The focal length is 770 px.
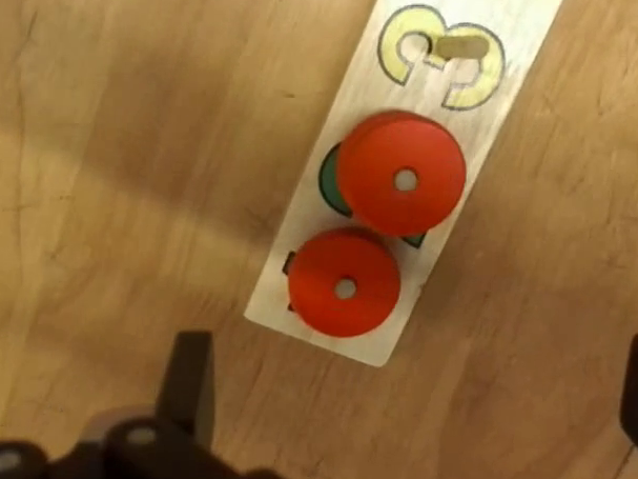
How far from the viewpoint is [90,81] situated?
0.25 meters

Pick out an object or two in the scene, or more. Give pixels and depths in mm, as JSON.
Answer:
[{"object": "orange disc", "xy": [321, 307], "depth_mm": 253}, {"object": "wooden rack", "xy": [273, 305], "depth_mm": 267}, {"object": "worktop", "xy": [484, 440], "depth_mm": 294}]

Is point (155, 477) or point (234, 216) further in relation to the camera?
point (234, 216)

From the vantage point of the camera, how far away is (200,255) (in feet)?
0.88

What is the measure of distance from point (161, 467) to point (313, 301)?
0.486ft

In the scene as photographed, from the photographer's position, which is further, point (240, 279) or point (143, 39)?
point (240, 279)

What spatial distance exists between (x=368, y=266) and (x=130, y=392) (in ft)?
0.33

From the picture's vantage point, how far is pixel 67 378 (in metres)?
0.27

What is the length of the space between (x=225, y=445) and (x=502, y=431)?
105mm

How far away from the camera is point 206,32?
0.814 ft

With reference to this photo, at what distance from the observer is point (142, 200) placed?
0.853 feet

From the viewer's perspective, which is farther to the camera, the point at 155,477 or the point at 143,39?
the point at 143,39

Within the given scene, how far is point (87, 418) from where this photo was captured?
27.9 centimetres

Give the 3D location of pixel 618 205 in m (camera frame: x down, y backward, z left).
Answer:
(-0.012, -0.275, -0.104)

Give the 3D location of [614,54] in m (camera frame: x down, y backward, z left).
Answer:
(-0.061, -0.262, -0.097)

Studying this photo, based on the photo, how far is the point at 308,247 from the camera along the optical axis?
0.25 metres

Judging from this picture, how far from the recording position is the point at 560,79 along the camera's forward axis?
262 millimetres

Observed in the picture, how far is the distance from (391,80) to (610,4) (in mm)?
77
